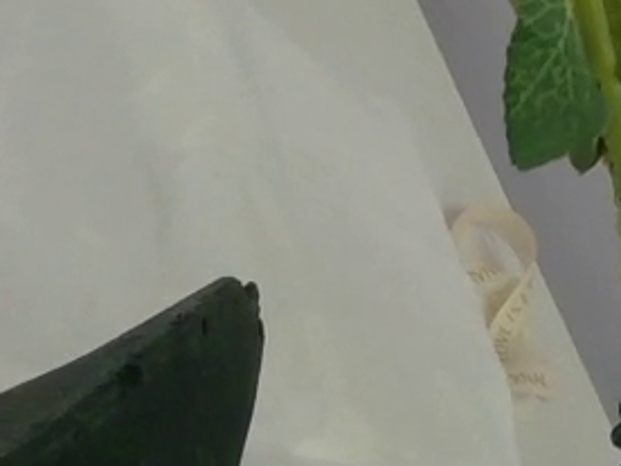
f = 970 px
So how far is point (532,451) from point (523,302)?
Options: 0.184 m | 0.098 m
0.098 m
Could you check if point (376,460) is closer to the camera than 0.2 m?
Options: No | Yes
No
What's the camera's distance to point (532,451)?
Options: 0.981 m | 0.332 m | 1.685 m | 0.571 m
0.571 m
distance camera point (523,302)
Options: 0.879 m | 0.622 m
0.622 m
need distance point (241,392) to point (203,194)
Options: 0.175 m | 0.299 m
0.299 m
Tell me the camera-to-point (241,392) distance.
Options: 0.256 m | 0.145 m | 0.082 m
0.145 m
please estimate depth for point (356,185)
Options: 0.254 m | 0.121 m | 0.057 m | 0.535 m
0.535 m
